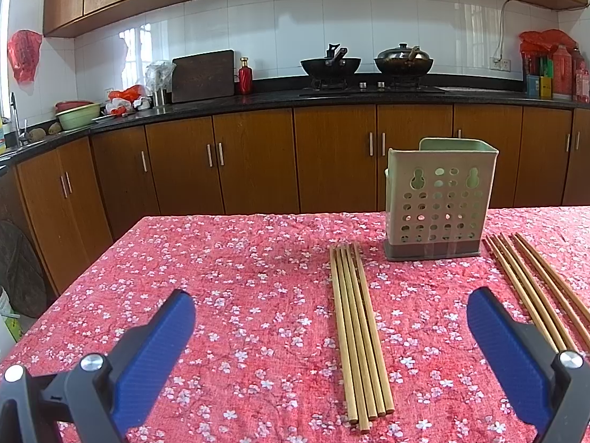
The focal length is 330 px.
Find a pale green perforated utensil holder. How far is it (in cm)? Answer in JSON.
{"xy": [441, 200], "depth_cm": 37.3}
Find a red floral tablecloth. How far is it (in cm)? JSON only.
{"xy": [239, 334], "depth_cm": 28.7}
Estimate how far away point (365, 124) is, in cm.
145.5
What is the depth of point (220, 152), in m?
1.465
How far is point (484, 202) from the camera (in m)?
0.374
